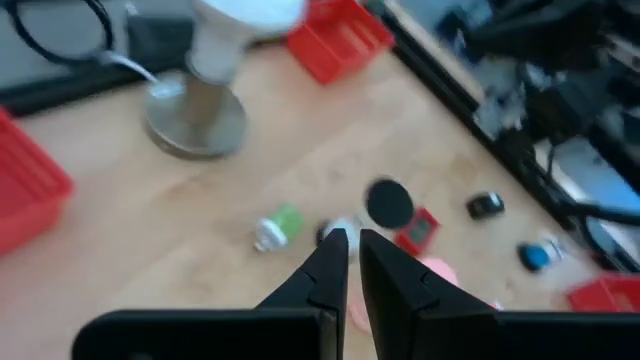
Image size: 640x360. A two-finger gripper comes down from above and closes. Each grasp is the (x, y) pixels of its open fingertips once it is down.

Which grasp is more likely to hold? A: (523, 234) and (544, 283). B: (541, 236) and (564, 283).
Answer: A

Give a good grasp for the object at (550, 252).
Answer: [[529, 239], [546, 277]]

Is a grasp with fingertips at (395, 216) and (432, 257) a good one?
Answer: Yes

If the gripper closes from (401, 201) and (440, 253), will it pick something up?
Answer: Yes

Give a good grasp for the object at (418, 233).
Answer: [[400, 215], [432, 250]]

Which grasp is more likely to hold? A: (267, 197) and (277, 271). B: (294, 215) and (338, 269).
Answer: A

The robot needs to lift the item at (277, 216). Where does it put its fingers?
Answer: [[260, 212], [292, 254]]

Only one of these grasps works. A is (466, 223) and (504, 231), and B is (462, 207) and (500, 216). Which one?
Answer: B

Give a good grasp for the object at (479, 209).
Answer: [[469, 191], [491, 226]]

